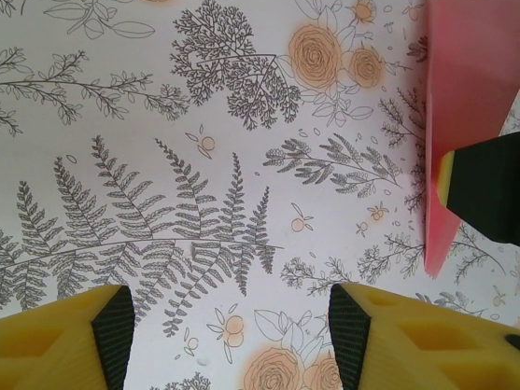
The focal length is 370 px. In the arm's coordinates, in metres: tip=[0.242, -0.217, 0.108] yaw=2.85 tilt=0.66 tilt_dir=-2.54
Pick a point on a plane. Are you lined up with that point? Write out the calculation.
Plane: pixel (464, 82)
Spot straight below the gripper: (145, 245)
Gap right in the picture ≈ 0.227 m
Gap up in the picture ≈ 0.100 m
Picture right, in the arm's axes = (cos(yaw), sin(yaw)) = (cos(2.85), sin(2.85)) = (-0.958, 0.287)
Picture up, in the arm's axes = (-sin(yaw), cos(yaw)) = (-0.287, -0.958)
Move = gap right × picture right + gap up × picture up = 0.227 × (-0.958, 0.287) + 0.100 × (-0.287, -0.958) = (-0.246, -0.031) m
New position = tip + move = (0.242, -0.217) + (-0.246, -0.031) = (-0.004, -0.248) m
Distance to move = √((-0.246)² + (-0.031)²) = 0.248 m
Lined up (within 0.02 m)? 0.248 ≥ 0.02, so no
